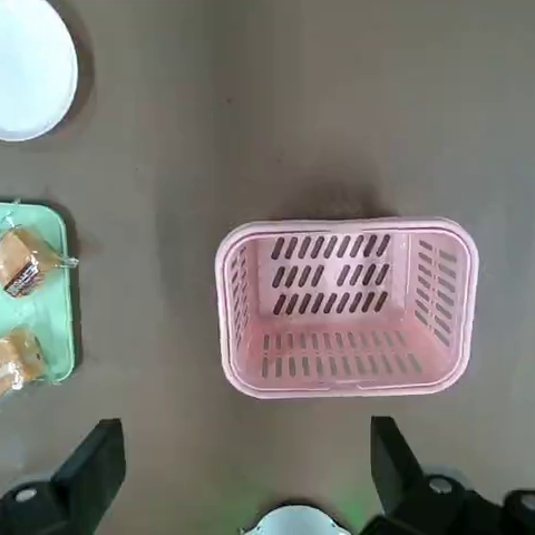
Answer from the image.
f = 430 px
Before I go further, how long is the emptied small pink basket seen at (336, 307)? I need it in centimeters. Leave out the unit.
27.2

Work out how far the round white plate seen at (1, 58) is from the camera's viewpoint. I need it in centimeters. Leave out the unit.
53.9

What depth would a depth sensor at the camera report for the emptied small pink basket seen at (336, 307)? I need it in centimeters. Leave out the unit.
61.9

